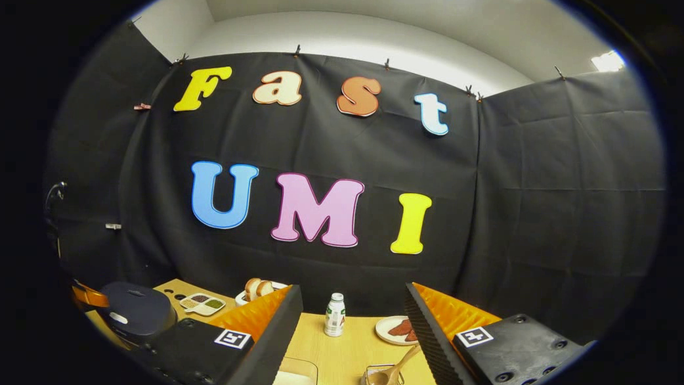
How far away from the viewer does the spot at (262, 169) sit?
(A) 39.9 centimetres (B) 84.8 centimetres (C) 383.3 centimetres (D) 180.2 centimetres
(B) 84.8 centimetres
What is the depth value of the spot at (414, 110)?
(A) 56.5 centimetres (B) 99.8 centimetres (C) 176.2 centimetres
(B) 99.8 centimetres
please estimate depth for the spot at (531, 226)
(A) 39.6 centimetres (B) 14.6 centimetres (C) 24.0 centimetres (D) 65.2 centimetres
(D) 65.2 centimetres
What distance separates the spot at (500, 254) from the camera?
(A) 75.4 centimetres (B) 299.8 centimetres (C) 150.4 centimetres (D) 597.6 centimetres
(A) 75.4 centimetres
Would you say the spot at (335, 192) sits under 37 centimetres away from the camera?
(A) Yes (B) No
(B) No
